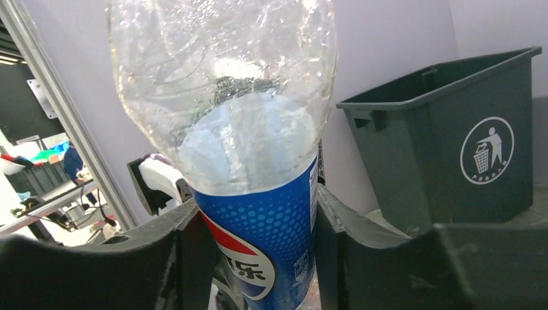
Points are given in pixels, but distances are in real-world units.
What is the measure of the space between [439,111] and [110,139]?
0.72 m

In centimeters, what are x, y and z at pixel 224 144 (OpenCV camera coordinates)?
(-1.7, -0.3, 8.8)

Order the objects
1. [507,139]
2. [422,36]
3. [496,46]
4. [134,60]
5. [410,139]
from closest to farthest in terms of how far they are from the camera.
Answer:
[134,60]
[410,139]
[507,139]
[496,46]
[422,36]

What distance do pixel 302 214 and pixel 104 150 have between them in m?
0.73

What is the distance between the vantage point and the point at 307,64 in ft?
0.30

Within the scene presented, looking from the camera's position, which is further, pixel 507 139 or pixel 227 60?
pixel 507 139

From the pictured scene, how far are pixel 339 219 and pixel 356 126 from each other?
0.59 metres

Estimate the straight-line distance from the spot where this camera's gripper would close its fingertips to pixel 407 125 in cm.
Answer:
41.1

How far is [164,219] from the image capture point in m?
0.09

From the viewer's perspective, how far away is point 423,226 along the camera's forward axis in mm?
587

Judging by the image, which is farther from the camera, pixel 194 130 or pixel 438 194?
pixel 438 194

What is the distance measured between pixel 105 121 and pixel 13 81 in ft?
1.17

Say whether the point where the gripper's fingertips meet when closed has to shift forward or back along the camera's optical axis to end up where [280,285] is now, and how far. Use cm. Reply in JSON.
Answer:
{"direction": "back", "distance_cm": 3.5}

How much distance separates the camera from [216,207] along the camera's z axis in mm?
97

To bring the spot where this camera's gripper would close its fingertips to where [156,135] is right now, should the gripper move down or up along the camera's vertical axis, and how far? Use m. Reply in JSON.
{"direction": "up", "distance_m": 0.024}

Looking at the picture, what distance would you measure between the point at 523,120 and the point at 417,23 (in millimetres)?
377

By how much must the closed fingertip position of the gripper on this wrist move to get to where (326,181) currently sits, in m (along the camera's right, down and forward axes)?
(0.142, 0.060, 0.655)

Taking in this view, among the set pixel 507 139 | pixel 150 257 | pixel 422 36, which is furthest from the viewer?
pixel 422 36

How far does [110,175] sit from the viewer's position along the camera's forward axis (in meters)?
0.70

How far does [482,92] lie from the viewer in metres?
0.49

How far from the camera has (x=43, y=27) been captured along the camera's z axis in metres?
0.61

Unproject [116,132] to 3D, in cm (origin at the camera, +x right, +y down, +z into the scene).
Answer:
(-39.9, -5.3, 68.3)

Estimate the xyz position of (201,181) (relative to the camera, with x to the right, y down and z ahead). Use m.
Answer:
(-0.025, 0.009, 0.091)

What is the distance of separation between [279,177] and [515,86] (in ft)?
2.03

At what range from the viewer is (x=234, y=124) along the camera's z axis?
8.7 centimetres

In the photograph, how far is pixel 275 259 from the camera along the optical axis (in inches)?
4.24
